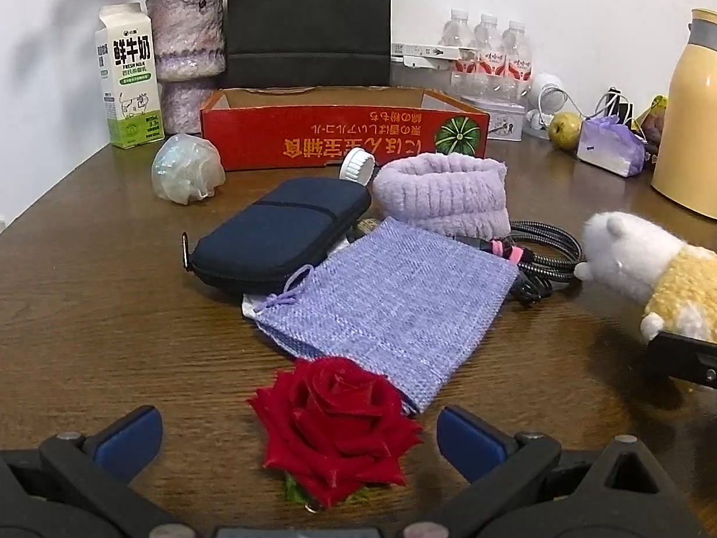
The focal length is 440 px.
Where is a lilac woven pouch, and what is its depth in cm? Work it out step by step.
Pixel: (407, 301)
Edges: (314, 270), (478, 342)
Apparent size = sqrt((478 - 314)^2 + (342 - 270)^2) = 179 px
Real size ≈ 9.4 cm
Distance from the camera = focal length * real size / apparent size = 440 * 9.4 / 179 = 23.1 cm
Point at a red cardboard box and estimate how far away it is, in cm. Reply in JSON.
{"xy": [313, 125], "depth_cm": 43.4}
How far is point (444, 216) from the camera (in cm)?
27.5
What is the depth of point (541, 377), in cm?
19.0
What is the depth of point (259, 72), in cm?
60.4
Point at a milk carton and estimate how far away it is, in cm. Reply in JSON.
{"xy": [126, 41], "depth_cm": 51.9}
